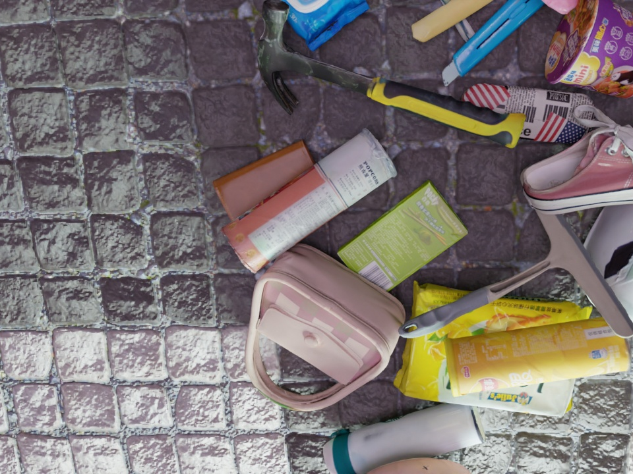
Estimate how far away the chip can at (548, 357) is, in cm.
73.3
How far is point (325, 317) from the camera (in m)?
0.764
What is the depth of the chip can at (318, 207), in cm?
74.1
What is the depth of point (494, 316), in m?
0.771
